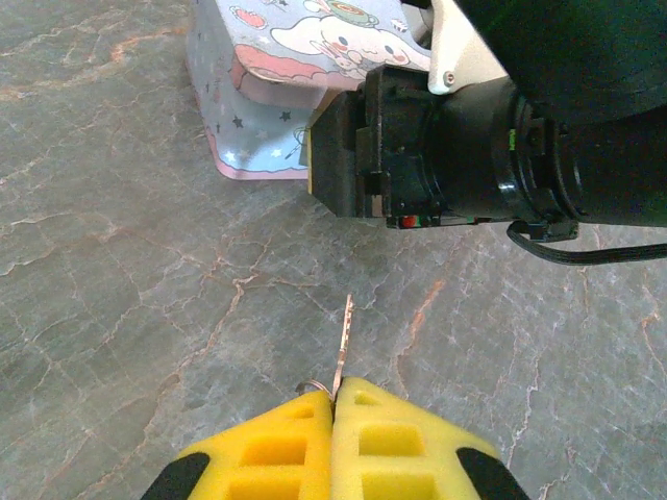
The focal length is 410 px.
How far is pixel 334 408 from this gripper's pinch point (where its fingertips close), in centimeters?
1.3

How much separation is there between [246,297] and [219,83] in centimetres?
11.4

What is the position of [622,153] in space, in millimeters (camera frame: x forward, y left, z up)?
(114, -82, 27)

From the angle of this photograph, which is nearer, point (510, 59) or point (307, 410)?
point (307, 410)

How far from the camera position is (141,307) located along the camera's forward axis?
18.6 cm

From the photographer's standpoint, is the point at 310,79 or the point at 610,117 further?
the point at 310,79

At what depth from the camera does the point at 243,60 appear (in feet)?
0.617

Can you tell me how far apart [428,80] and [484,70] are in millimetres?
24

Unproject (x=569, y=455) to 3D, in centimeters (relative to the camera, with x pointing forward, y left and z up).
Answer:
(23.5, -14.0, -11.9)

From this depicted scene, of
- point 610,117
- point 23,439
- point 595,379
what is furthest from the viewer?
point 595,379

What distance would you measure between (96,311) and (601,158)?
197mm

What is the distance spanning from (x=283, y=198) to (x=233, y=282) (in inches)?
2.76

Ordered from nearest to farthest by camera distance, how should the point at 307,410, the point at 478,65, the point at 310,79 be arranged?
the point at 307,410, the point at 478,65, the point at 310,79

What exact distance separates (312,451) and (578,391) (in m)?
0.268

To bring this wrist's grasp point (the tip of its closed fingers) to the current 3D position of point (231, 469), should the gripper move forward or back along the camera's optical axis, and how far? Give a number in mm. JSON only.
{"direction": "back", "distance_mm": 33}

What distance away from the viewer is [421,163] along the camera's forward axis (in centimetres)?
17.3

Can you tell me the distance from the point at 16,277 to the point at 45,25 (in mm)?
181

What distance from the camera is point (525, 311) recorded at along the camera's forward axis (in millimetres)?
288

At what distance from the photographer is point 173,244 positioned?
0.686ft

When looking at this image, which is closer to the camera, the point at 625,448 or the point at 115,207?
the point at 115,207

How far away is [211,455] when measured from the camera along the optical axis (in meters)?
0.064

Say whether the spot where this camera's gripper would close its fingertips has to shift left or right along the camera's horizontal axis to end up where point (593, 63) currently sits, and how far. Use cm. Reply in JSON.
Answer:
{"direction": "right", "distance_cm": 6.1}

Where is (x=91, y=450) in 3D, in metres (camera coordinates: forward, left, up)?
(0.150, 0.088, -0.074)

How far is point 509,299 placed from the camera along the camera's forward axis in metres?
0.288

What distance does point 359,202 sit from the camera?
186mm

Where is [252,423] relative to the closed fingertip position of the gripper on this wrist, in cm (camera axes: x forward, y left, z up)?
(-1.9, 1.5, 0.3)

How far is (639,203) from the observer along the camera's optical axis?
11.5cm
